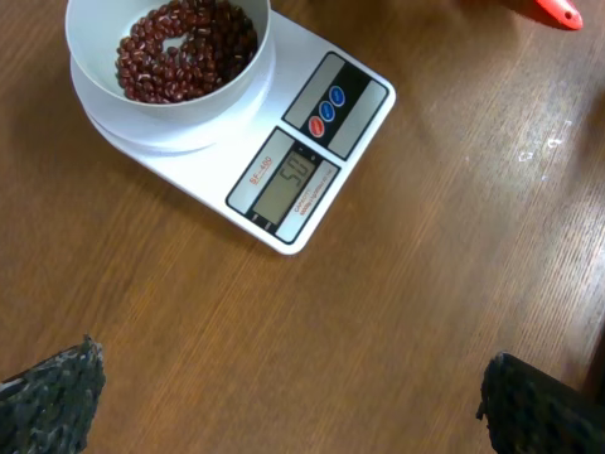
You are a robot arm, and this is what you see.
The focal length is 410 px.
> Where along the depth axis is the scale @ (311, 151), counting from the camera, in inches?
11.6 inches
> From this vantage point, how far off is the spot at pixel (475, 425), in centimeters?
27.6 centimeters
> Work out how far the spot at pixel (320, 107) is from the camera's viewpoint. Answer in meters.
0.300 meters
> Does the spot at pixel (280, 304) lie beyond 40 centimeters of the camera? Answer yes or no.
no
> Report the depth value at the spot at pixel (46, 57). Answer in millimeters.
326 millimeters
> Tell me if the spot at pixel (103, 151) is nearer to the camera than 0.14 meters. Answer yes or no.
no
